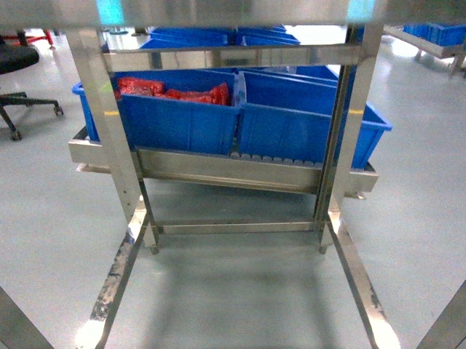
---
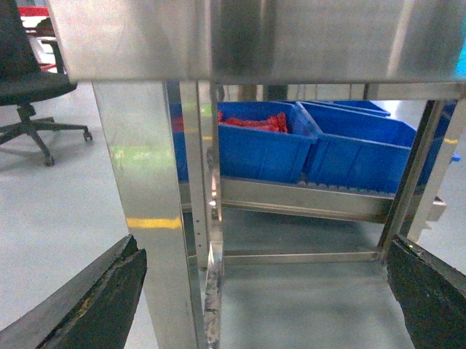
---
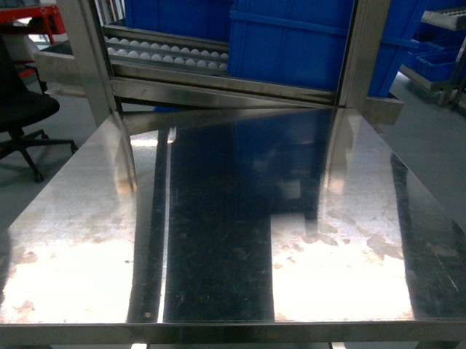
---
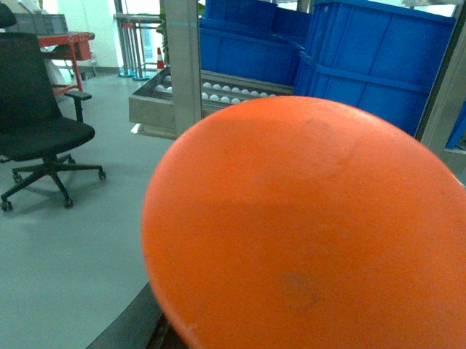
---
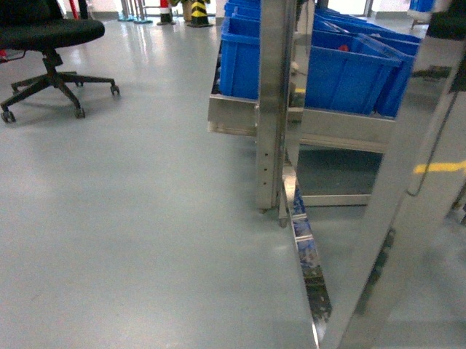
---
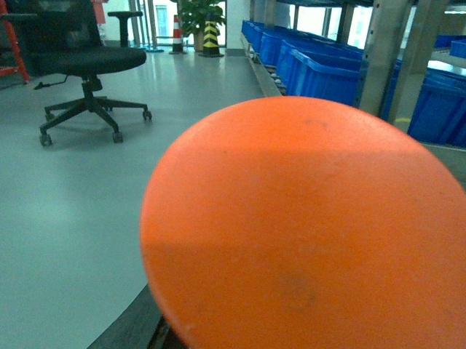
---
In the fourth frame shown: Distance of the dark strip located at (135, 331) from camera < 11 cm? yes
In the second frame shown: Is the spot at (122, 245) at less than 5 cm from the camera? no
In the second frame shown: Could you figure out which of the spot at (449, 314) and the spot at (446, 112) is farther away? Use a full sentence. Of the spot at (449, 314) and the spot at (446, 112), the one with the larger depth is the spot at (446, 112).
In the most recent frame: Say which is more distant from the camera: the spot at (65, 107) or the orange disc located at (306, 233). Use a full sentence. Of the spot at (65, 107) and the orange disc located at (306, 233), the one sitting further away is the spot at (65, 107).
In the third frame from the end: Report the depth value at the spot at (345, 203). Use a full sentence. Judging by eye, the spot at (345, 203) is 6 cm from the camera.
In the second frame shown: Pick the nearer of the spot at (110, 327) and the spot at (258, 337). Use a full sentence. Between the spot at (258, 337) and the spot at (110, 327), the nearer to the camera turns out to be the spot at (110, 327).
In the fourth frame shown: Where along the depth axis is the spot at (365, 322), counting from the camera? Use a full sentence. The camera depth at the spot at (365, 322) is 5 cm.
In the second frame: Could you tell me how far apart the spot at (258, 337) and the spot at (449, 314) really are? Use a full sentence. The straight-line distance between the spot at (258, 337) and the spot at (449, 314) is 83 cm.
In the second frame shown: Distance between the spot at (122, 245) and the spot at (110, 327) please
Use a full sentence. The real-world distance between the spot at (122, 245) and the spot at (110, 327) is approximately 2 cm.
